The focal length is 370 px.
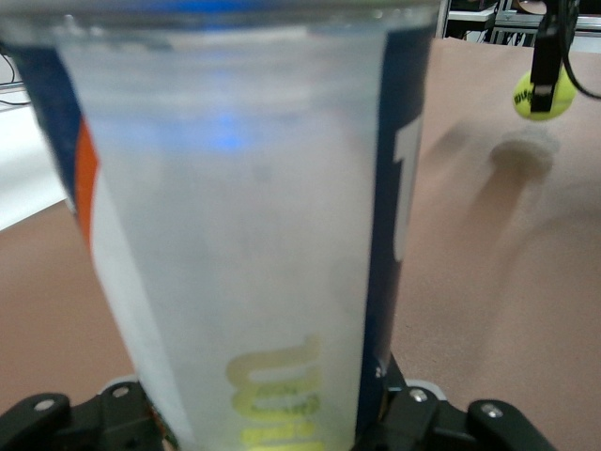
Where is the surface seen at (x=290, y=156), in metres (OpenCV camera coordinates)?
(-0.002, -0.012, 0.060)

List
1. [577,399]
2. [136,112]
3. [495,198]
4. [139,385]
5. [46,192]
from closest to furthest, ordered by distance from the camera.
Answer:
[136,112] < [139,385] < [577,399] < [495,198] < [46,192]

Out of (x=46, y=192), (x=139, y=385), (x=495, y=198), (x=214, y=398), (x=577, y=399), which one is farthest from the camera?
(x=46, y=192)

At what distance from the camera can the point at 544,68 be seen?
42.0 centimetres

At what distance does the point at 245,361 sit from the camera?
78 mm

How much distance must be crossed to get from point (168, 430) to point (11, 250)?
0.349m

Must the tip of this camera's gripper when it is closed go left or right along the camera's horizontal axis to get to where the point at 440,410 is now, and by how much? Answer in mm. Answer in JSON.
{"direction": "right", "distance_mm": 51}

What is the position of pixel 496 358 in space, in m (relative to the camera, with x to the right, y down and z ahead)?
(0.127, 0.085, 0.237)

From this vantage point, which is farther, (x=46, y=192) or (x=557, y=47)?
(x=46, y=192)

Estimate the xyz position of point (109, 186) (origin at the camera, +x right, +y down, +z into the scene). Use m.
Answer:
(-0.032, -0.007, 0.060)

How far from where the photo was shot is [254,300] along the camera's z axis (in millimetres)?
71

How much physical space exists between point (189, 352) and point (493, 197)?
0.392m

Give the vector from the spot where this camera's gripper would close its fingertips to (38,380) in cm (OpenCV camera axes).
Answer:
(-16.4, 3.6, 7.2)

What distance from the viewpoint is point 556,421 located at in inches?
8.05

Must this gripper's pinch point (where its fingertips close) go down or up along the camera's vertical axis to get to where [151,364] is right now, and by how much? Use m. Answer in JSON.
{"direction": "up", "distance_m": 0.031}

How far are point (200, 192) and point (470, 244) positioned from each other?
0.319 m

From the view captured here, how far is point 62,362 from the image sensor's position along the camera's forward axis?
0.247 metres

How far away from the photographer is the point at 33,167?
1.658 feet

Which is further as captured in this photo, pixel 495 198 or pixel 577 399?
pixel 495 198

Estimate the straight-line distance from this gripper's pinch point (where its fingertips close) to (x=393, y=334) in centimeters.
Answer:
12.0

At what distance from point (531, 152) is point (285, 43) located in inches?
20.44

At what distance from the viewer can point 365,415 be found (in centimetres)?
9.8

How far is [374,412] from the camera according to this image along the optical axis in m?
0.100

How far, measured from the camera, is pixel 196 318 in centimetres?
7.3

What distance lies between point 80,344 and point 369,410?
241 millimetres
